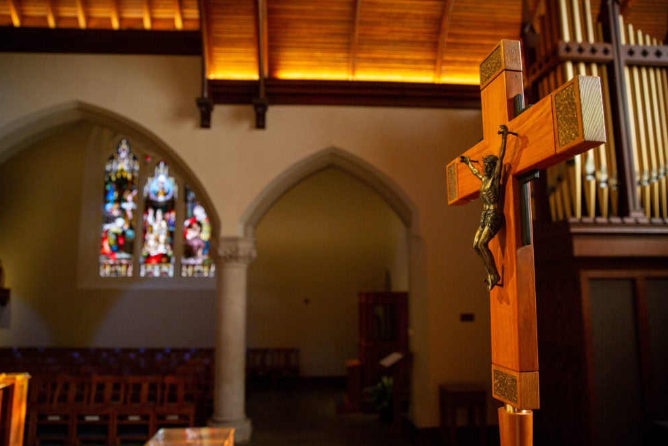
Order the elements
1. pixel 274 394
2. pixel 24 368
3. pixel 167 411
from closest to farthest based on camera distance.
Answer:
pixel 167 411
pixel 24 368
pixel 274 394

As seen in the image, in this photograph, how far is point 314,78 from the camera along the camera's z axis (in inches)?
269

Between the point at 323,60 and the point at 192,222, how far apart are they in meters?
5.79

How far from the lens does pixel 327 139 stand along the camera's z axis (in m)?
6.81

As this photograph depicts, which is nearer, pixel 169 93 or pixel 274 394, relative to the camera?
pixel 169 93

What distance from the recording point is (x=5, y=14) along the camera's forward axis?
6625 millimetres

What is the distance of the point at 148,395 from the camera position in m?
6.76

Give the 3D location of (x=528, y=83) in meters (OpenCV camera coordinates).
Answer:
(1.90, -1.36, 5.14)

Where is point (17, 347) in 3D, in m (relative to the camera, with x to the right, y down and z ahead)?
(-6.32, 2.49, 10.51)

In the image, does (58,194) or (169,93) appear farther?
(58,194)

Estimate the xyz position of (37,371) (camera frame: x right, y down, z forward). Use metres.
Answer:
(-4.14, 2.08, 7.34)

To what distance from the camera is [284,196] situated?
11.2 metres

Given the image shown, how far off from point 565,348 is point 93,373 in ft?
18.6

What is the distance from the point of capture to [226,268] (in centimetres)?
672

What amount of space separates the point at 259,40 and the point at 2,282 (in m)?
8.01

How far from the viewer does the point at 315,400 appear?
9142 mm

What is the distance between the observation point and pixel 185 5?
6559 millimetres

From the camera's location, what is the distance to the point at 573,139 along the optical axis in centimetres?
175

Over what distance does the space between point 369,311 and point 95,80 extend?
5.11m

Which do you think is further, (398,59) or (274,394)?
(274,394)

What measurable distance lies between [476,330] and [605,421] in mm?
2326

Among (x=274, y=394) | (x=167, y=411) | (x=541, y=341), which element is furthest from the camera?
(x=274, y=394)

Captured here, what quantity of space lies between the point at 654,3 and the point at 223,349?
6.93 metres
